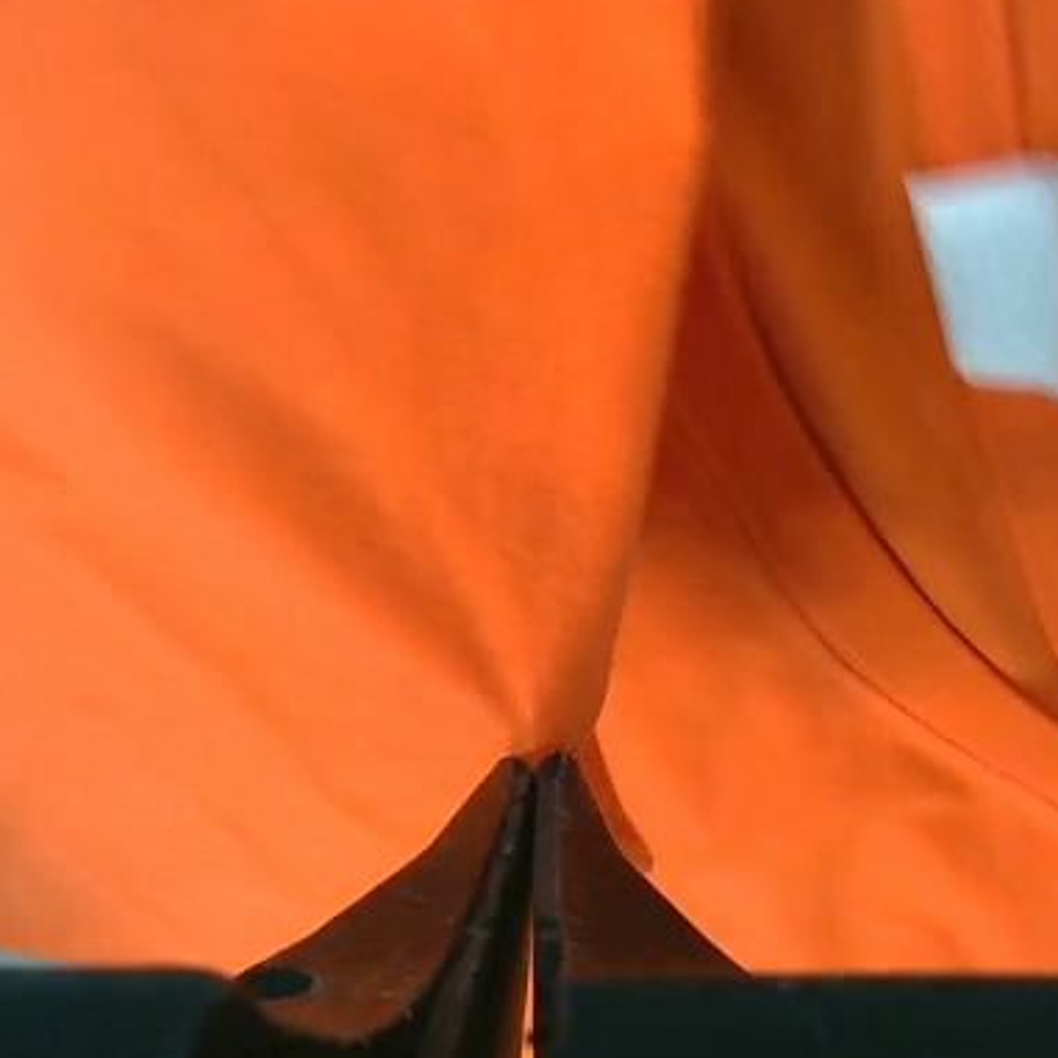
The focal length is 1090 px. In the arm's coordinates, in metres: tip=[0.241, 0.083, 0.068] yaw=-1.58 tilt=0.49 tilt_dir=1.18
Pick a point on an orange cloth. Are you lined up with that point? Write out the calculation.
Orange cloth: at (181, 467)
Going straight down, the gripper lands at: (694, 565)
Gap right in the picture ~ -0.115 m
Gap up in the picture ~ -0.009 m (measured in the arm's xy plane; from this camera angle, the point appears above the landing spot)
Picture right, in the arm's axes = (cos(yaw), sin(yaw)) = (cos(-1.58), sin(-1.58)) = (-0.009, -1.000)
Picture up, in the arm's axes = (-sin(yaw), cos(yaw)) = (1.000, -0.009)
Move = gap right * picture right + gap up * picture up = -0.115 * (-0.009, -1.000) + (-0.009) * (1.000, -0.009) = (-0.008, 0.115) m
Goal = tip + move = (0.241, 0.083) + (-0.008, 0.115) = (0.233, 0.198) m
Distance to move = sqrt((-0.008)**2 + 0.115**2) = 0.115 m
Lined up (within 0.02 m)? 0.115 >= 0.02, so no
